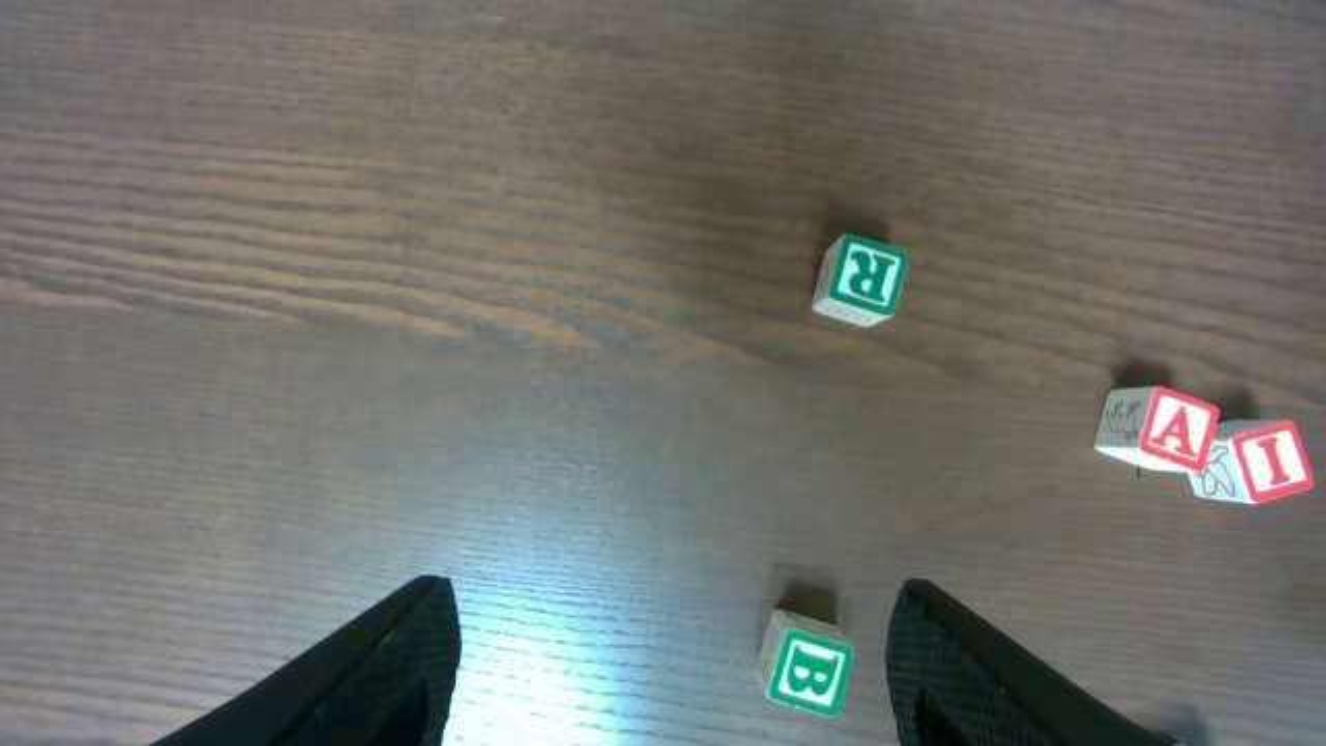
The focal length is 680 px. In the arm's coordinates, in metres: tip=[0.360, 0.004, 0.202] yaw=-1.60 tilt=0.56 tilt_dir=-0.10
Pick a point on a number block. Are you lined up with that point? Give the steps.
Number block: pixel (1157, 423)
Going straight down, the gripper lands at: (646, 497)
Gap right in the image ~ 0.216 m
Gap up in the image ~ 0.034 m
Image right, in the arm's axes = (cos(yaw), sin(yaw)) = (cos(-1.60), sin(-1.60)) = (-0.029, -1.000)
Image up, in the arm's axes = (-sin(yaw), cos(yaw)) = (1.000, -0.029)
Move = gap right * image right + gap up * image up = 0.216 * (-0.029, -1.000) + 0.034 * (1.000, -0.029) = (0.028, -0.217) m
Goal = tip + move = (0.360, 0.004) + (0.028, -0.217) = (0.388, -0.213) m
Length of the move = sqrt(0.028**2 + (-0.217)**2) = 0.219 m
Lined up (within 0.02 m)? 0.219 >= 0.02, so no
